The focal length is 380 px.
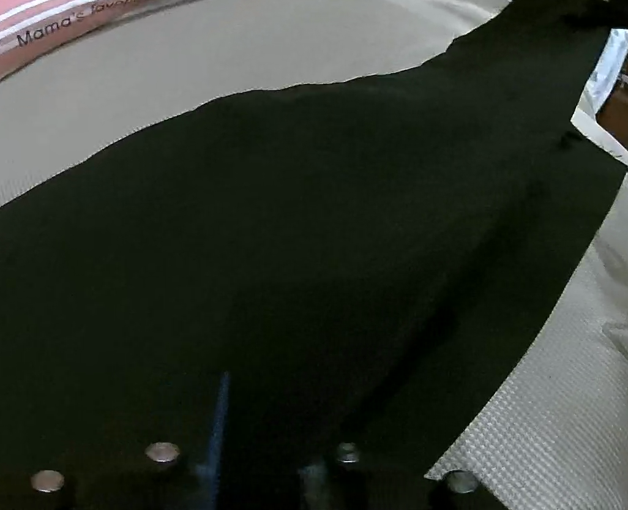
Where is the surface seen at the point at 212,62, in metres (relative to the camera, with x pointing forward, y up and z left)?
(0.309, 0.180, 0.087)

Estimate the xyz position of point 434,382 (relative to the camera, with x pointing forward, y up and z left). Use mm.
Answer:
(132, -47, -47)

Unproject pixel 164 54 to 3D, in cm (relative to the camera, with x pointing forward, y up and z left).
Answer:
(31.3, 20.0, 13.7)

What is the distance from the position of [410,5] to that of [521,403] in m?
0.66

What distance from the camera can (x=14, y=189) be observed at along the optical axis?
0.660ft

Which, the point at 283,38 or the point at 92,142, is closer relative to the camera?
the point at 92,142

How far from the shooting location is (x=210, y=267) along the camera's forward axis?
0.14 metres

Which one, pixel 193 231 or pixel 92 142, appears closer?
pixel 193 231

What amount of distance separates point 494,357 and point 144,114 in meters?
0.28

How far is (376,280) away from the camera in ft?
0.47

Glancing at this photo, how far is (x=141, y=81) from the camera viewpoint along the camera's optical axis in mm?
284

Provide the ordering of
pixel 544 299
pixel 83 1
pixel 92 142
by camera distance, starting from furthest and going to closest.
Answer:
pixel 83 1 → pixel 92 142 → pixel 544 299

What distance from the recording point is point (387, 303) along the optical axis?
138 mm

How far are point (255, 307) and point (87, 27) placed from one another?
0.43 m

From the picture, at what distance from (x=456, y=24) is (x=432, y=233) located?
0.63 m

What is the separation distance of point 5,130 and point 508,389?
415 millimetres

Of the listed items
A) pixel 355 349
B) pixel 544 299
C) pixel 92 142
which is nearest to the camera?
pixel 355 349

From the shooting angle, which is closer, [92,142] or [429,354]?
[429,354]

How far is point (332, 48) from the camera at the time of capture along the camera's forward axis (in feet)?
1.14

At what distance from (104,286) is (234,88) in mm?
216

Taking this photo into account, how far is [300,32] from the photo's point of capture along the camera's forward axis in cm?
36.4

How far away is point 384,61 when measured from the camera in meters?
0.34

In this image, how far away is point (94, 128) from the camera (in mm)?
243
